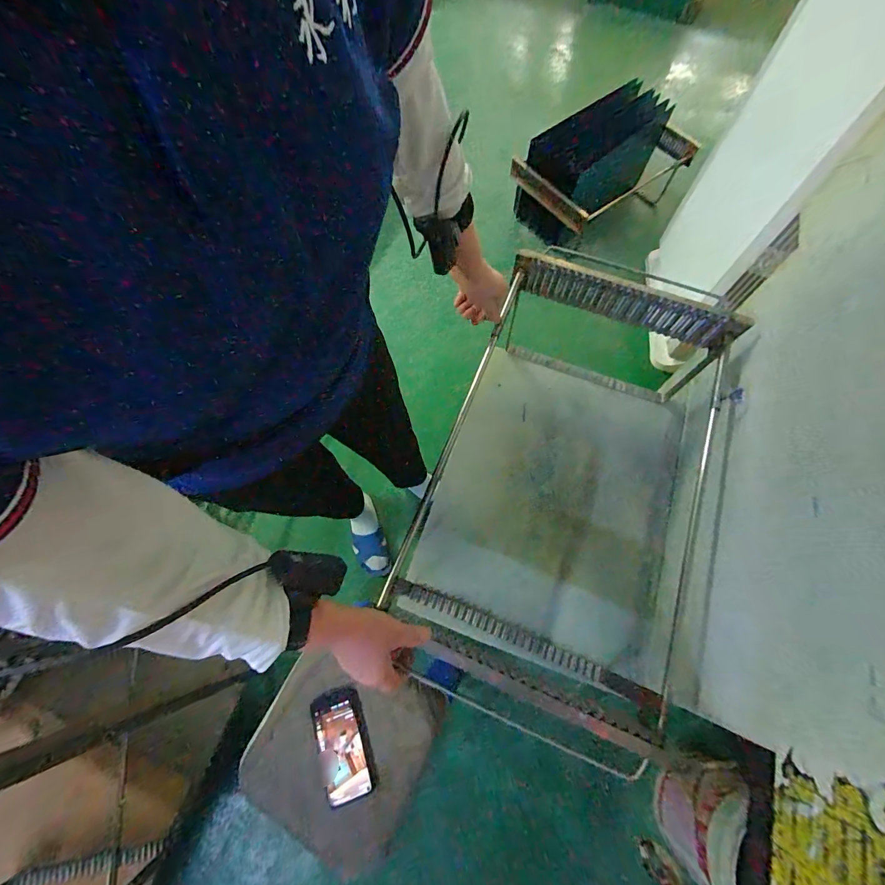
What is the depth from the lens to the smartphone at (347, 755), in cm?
68.7
